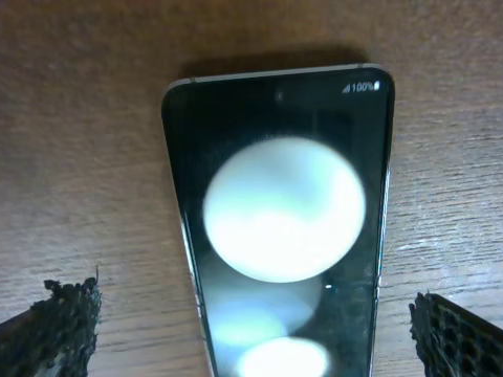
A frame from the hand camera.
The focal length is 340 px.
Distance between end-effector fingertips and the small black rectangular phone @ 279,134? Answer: Roughly 2.1 inches
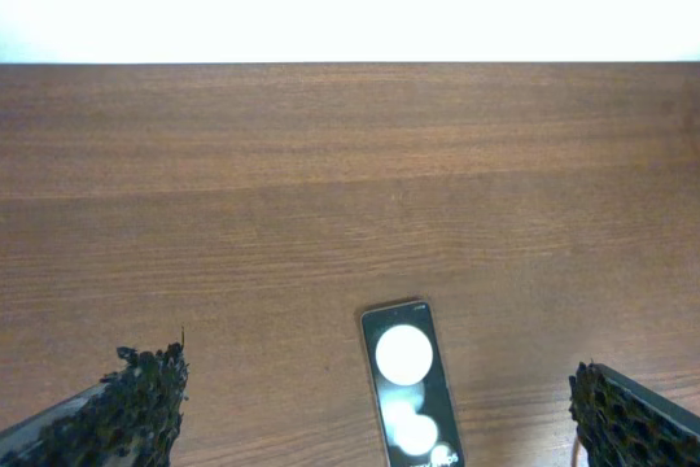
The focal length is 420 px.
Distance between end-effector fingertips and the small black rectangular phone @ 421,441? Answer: Roughly 13.7 inches
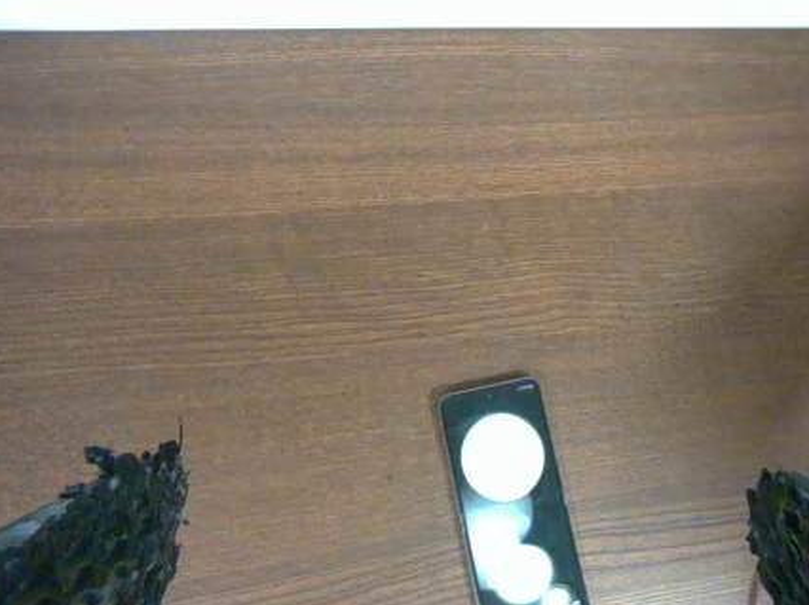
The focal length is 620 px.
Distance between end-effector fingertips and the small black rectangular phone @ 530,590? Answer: Roughly 13.7 inches
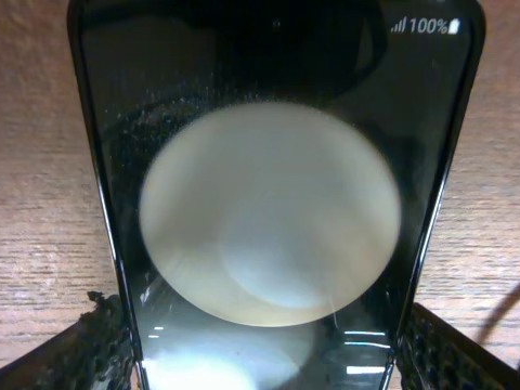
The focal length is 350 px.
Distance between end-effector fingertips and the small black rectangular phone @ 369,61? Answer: Roughly 2.7 inches
